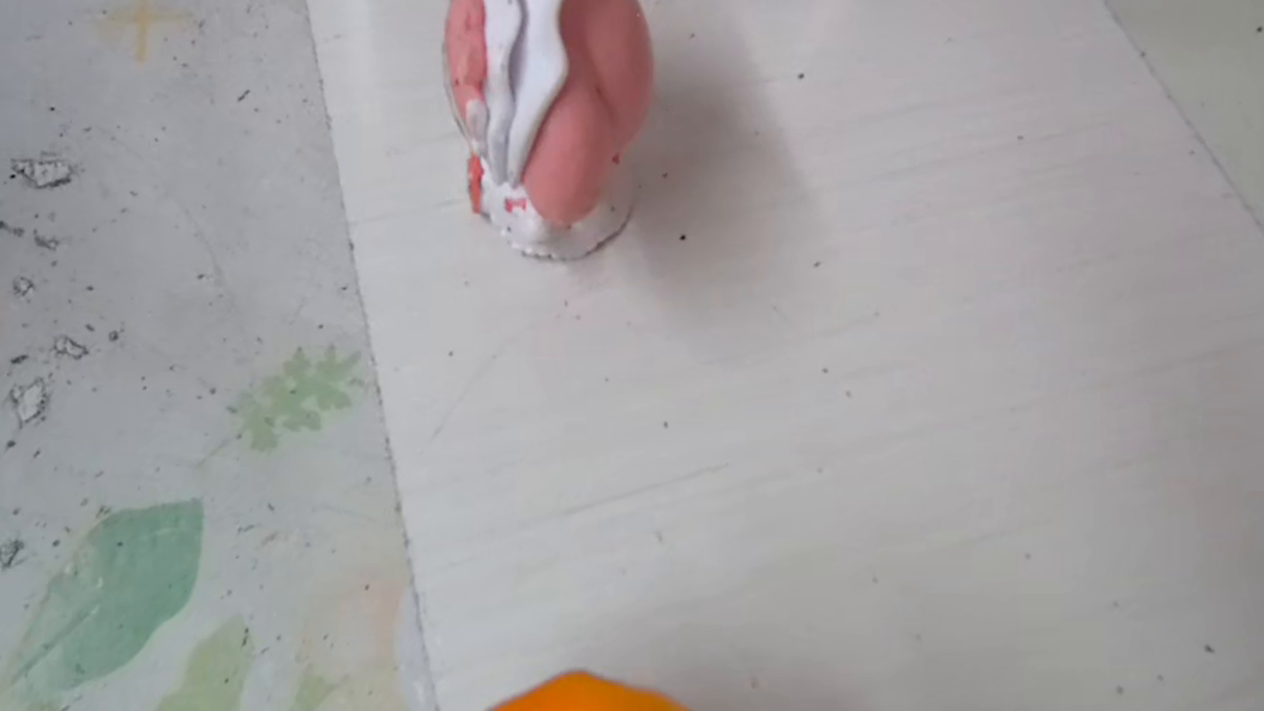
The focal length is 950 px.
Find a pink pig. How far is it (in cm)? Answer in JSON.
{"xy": [548, 27], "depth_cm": 15.1}
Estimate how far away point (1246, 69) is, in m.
0.327
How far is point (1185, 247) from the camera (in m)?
0.211
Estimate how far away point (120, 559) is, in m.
0.231
